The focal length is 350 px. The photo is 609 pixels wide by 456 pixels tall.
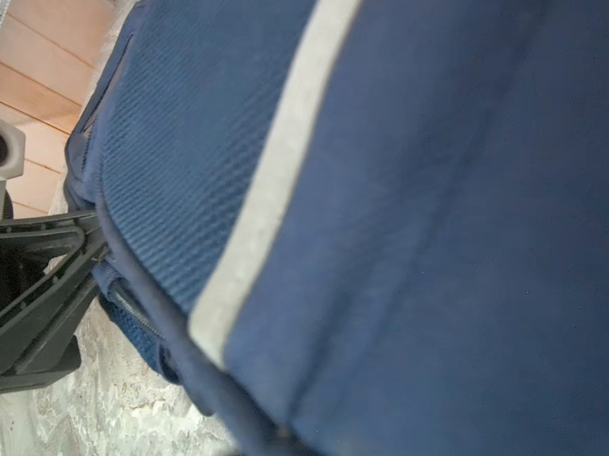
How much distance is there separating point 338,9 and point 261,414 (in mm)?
68

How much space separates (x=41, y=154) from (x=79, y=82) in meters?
0.14

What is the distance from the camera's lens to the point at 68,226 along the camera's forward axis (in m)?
0.15

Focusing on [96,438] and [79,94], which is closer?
[96,438]

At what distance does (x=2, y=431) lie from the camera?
417 millimetres

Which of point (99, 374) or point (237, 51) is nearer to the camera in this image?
point (237, 51)

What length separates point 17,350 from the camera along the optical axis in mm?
141

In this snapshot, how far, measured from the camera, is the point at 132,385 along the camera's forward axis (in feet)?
0.90

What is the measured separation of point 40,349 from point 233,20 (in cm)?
16.1

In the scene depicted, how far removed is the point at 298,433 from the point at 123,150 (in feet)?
0.24

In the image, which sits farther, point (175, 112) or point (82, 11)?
point (82, 11)

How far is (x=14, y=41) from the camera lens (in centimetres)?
54.1

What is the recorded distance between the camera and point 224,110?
0.07 m

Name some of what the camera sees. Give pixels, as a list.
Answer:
- student bag (506, 201)

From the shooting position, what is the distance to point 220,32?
72 mm

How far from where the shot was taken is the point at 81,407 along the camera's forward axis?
1.031ft

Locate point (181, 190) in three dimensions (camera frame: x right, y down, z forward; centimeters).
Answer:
(-2.5, -0.7, 6.8)

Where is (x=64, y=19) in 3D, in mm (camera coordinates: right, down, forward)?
(-422, -344, 595)
